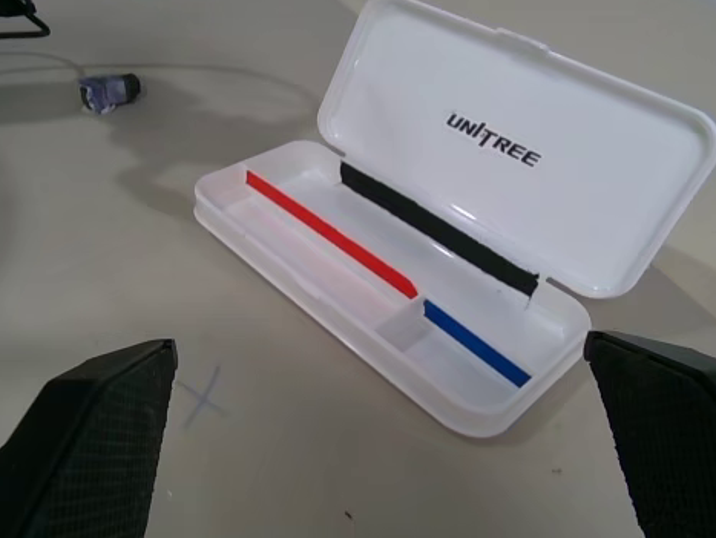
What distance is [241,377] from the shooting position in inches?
9.56

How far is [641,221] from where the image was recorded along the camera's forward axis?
10.78 inches

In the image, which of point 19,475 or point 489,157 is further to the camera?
point 489,157

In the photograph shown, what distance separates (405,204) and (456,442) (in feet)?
0.484

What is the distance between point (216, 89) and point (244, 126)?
0.061 m

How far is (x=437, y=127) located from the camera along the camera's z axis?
0.326 metres

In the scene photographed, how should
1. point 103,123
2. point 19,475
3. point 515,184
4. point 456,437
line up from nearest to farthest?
point 19,475
point 456,437
point 515,184
point 103,123

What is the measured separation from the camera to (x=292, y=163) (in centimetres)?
36.0

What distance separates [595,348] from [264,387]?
6.41 inches

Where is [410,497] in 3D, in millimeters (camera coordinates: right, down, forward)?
(18, 79, 204)

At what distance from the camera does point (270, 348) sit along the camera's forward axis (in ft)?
0.839

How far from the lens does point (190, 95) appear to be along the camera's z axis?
44.5 cm

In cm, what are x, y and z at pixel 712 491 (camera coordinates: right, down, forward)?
(4.1, 2.6, 6.9)

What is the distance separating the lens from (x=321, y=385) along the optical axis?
241mm

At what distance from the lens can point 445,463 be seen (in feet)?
0.707

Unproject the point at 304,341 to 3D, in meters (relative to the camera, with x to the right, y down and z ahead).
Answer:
(-0.023, 0.031, 0.259)

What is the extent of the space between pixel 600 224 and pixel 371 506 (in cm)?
16.8

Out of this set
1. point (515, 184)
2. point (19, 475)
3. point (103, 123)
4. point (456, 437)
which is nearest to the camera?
point (19, 475)

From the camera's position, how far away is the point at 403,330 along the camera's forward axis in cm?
26.1

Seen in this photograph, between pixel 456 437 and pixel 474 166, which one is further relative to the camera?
pixel 474 166

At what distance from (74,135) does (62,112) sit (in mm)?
36

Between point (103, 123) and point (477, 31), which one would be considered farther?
point (103, 123)

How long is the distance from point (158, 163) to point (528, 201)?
0.222 m
